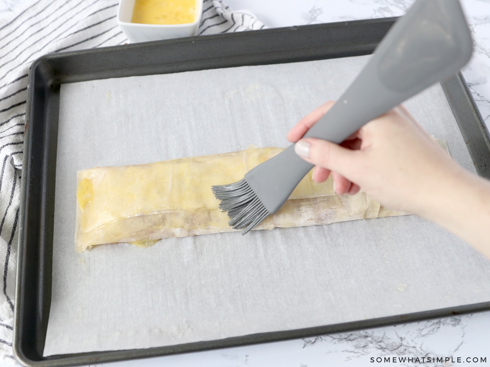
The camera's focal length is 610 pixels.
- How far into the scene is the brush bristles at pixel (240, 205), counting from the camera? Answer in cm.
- 53.3 centimetres.
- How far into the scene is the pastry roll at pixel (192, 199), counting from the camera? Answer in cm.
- 55.0 centimetres.
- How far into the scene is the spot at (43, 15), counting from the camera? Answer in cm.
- 66.1 centimetres.
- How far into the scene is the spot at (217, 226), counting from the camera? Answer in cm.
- 54.6 centimetres.
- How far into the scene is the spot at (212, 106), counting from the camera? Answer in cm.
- 61.3 centimetres.
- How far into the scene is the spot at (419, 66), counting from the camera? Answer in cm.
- 38.1 centimetres.
